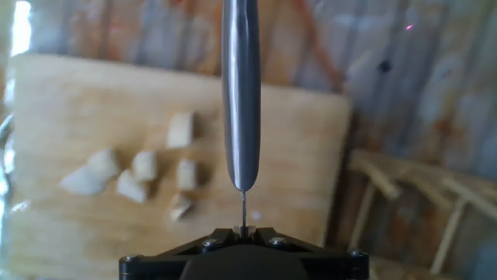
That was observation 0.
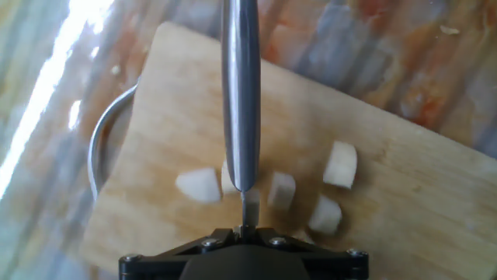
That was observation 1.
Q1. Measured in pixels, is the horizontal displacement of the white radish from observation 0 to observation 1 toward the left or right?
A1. Right

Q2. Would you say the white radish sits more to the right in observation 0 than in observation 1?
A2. No

